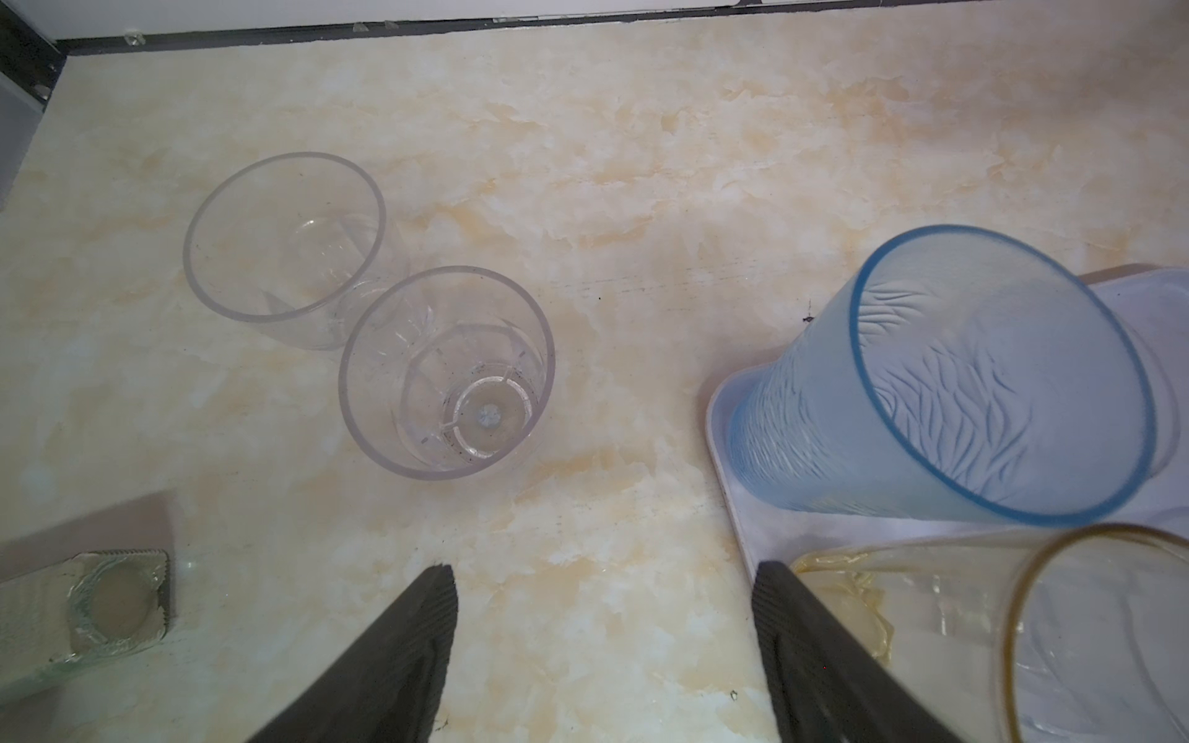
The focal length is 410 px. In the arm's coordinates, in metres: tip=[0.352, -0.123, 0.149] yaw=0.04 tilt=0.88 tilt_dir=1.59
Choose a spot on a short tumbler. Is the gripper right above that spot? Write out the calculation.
Short tumbler: at (955, 398)
Spot straight below the gripper: (593, 566)
Error right in the image ≈ 0.144 m
Error up in the image ≈ 0.058 m
Image right, in the arm's axes = (cos(yaw), sin(yaw)) = (cos(0.04), sin(0.04)) = (0.999, 0.040)
Image up, in the arm's axes = (-sin(yaw), cos(yaw)) = (-0.040, 0.999)
Move = error right × image right + error up × image up = 0.144 × (0.999, 0.040) + 0.058 × (-0.040, 0.999) = (0.142, 0.064) m
Goal = tip + move = (0.352, -0.123) + (0.142, 0.064) = (0.494, -0.059) m
Length of the move = √(0.142² + 0.064²) = 0.156 m
Lined up (within 0.02 m)? 0.156 ≥ 0.02, so no
